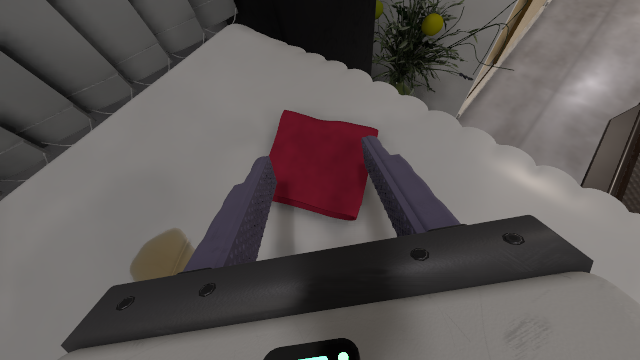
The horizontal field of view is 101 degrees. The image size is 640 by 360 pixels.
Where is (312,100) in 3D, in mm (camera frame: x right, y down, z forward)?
(-10, -102, 341)

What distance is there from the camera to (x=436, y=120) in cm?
30.9

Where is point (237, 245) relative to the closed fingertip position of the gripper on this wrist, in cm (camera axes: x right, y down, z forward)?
(-3.4, 4.3, -9.3)

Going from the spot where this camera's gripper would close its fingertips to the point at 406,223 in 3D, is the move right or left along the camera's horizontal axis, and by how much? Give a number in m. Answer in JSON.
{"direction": "right", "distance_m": 0.036}

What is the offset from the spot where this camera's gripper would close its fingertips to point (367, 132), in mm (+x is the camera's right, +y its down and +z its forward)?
(53, -36, 80)

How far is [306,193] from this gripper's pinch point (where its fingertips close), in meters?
0.072

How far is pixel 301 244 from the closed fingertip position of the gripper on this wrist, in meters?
0.098

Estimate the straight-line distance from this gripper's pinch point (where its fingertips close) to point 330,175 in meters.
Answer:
0.074

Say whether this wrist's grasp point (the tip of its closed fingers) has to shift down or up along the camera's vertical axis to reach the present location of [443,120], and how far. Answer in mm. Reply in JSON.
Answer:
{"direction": "up", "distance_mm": 54}

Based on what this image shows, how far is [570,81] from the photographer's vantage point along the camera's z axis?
116.3cm

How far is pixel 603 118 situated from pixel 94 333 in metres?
1.586

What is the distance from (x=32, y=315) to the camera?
266mm

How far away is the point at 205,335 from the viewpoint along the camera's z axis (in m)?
0.060

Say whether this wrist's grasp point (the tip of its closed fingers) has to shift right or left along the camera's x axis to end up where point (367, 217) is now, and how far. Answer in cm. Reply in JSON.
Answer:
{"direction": "right", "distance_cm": 4.9}

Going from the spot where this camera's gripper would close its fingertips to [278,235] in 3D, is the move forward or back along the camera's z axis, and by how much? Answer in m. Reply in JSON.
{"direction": "forward", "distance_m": 0.063}

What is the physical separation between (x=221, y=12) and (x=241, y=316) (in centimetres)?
56.7

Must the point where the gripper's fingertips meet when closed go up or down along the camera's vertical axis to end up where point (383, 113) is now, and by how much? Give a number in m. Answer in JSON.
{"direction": "up", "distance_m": 0.065}

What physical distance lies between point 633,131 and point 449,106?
83.1cm

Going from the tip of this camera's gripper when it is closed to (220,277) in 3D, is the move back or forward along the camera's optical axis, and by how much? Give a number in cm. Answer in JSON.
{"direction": "back", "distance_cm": 13.1}

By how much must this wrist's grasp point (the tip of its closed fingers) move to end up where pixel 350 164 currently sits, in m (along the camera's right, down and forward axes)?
(0.033, -0.001, 0.069)
